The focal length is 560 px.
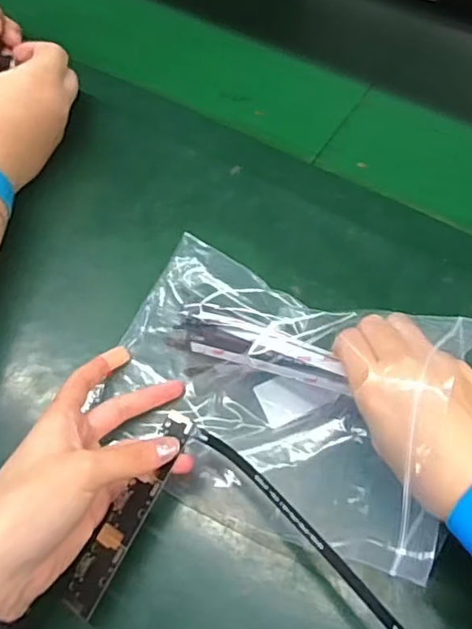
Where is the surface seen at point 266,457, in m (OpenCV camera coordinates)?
(0.020, 0.084, 0.353)

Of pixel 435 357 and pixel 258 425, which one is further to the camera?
pixel 258 425

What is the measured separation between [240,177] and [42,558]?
306 mm

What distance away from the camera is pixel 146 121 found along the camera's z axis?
49.8 centimetres

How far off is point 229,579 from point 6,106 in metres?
0.35

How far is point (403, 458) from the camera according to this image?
0.28 meters

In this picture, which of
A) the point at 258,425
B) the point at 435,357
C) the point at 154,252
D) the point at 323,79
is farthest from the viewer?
the point at 323,79

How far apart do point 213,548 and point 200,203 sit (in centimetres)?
25.3

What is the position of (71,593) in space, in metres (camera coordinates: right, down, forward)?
(-0.083, 0.142, 0.326)

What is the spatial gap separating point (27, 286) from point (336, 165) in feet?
0.88

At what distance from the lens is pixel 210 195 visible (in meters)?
0.46

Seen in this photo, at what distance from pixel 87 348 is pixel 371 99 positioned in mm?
353

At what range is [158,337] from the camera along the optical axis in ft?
1.31

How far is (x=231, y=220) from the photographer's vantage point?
1.485 ft

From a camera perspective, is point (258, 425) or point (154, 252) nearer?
point (258, 425)

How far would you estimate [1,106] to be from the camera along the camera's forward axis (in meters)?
0.41

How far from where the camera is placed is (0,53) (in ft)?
1.64

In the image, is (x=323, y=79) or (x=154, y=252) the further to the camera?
(x=323, y=79)

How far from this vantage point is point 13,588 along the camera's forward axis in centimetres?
28.5

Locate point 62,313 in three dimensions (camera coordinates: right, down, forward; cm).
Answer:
(-12.2, -0.5, 42.3)

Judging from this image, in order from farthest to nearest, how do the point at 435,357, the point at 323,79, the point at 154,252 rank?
the point at 323,79
the point at 154,252
the point at 435,357

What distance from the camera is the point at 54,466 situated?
293 mm
